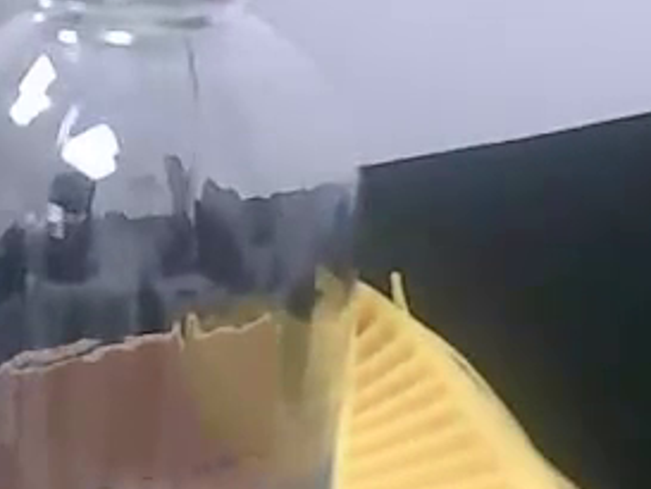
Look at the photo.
depth from camera for the bottle at (134, 280)
No need to be exact. Don't use digits. nine centimetres
Say the depth of point (437, 280). No need to be exact. Don't use digits. fifty-three centimetres
Is it the case that point (98, 280) lies farther from the camera than point (556, 10)? nope
How far does point (256, 478) lie from the point of view of this shot? No need to be exact. Don't use digits. ten centimetres
Estimate the camera's range to point (540, 213). No need to be exact. Don't use digits. fifty-nine centimetres
How far does the camera sit from point (168, 175)? No need to be exact. Don't use digits. nine centimetres
Tell me how far it is between point (98, 280) and point (437, 280). No need to be exact. Don't use digits. forty-five centimetres
